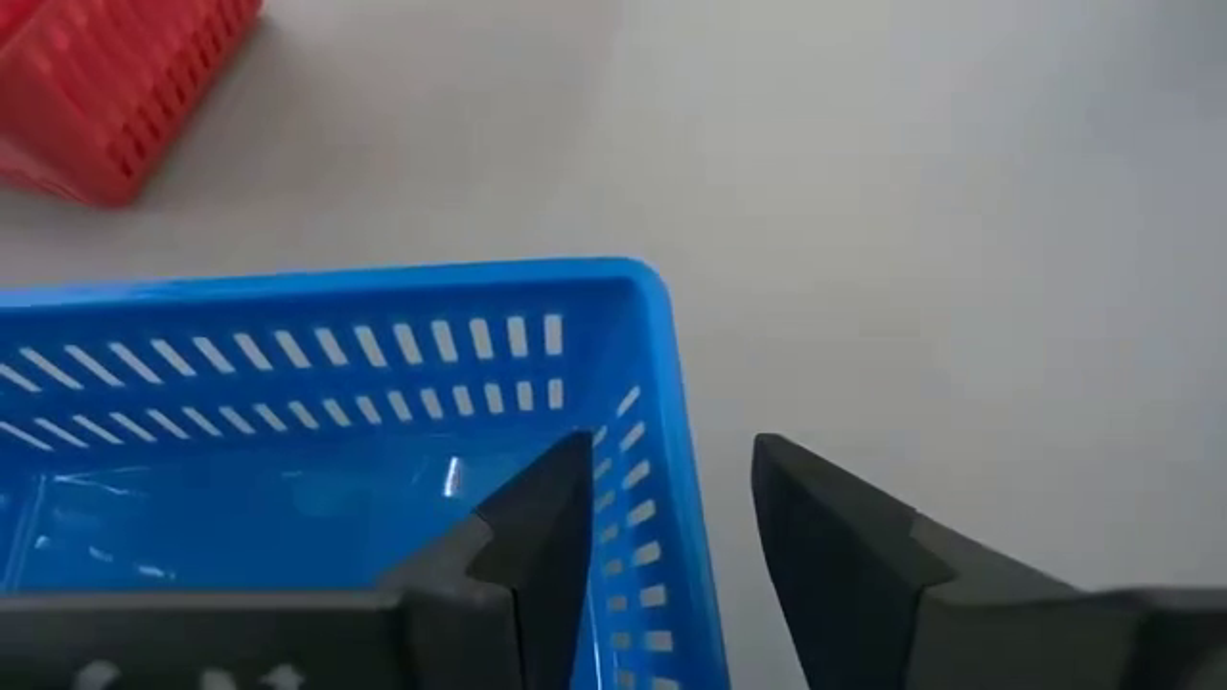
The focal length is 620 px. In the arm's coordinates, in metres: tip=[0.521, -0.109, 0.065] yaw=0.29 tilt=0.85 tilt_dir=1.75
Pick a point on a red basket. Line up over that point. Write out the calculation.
Red basket: pixel (112, 64)
Going straight down, the gripper lands at: (676, 459)
Error right in the image: about -0.152 m
Error up in the image: about 0.118 m
Image right, in the arm's axes = (cos(yaw), sin(yaw)) = (cos(0.29), sin(0.29)) = (0.958, 0.286)
Image up, in the arm's axes = (-sin(yaw), cos(yaw)) = (-0.286, 0.958)
Move = error right * image right + error up * image up = -0.152 * (0.958, 0.286) + 0.118 * (-0.286, 0.958) = (-0.179, 0.070) m
Target = tip + move = (0.521, -0.109) + (-0.179, 0.070) = (0.342, -0.039) m
Distance to move = sqrt((-0.179)^2 + 0.070^2) = 0.192 m
Already lined up (within 0.02 m)? 0.192 >= 0.02, so no
